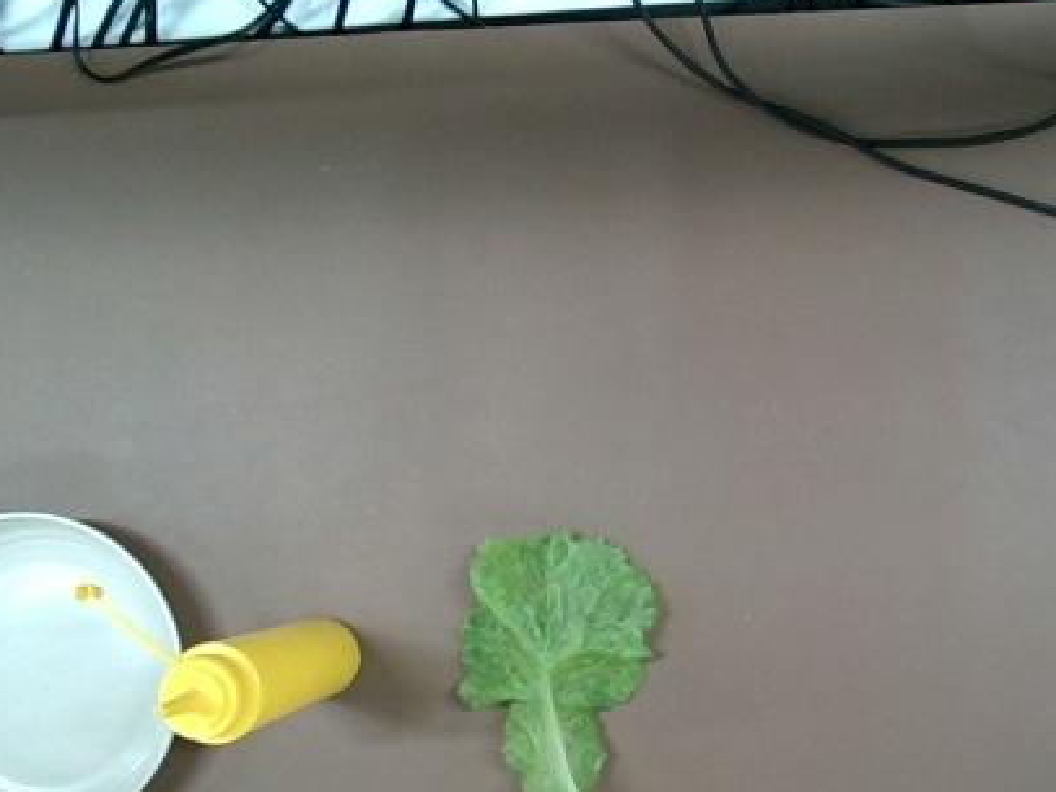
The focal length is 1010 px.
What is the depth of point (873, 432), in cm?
58.8
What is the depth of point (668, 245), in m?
0.598
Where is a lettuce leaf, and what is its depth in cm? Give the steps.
Position in the image: (556, 653)
Opposite edges: (465, 665), (634, 692)
Apparent size = √((634 − 465)² + (692 − 665)²) = 171 px
Physical size ≈ 10.1 cm
Distance from the camera = focal length × physical size / apparent size = 1010 × 10.1 / 171 = 59.7 cm
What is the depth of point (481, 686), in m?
0.587
